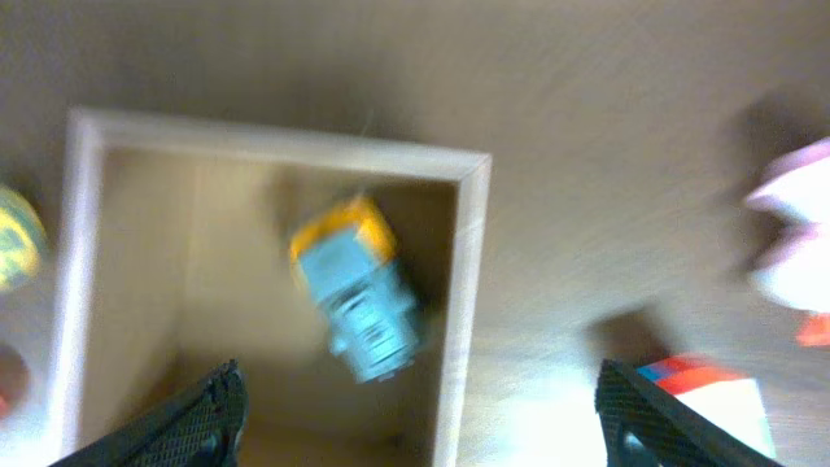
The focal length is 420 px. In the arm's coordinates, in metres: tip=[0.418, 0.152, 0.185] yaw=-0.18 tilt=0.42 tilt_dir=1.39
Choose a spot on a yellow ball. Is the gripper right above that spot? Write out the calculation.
Yellow ball: at (21, 227)
Going straight down, the gripper lands at: (411, 294)
Error right in the picture ≈ -0.246 m
Error up in the picture ≈ 0.034 m
Picture right, in the arm's axes = (cos(yaw), sin(yaw)) = (cos(-0.18), sin(-0.18)) = (0.984, -0.179)
Picture up, in the arm's axes = (-sin(yaw), cos(yaw)) = (0.179, 0.984)
Move = error right × picture right + error up × picture up = -0.246 × (0.984, -0.179) + 0.034 × (0.179, 0.984) = (-0.236, 0.077) m
New position = tip + move = (0.418, 0.152) + (-0.236, 0.077) = (0.182, 0.229) m
Length of the move = √((-0.236)² + 0.077²) = 0.248 m
Lined up (within 0.02 m)? 0.248 ≥ 0.02, so no
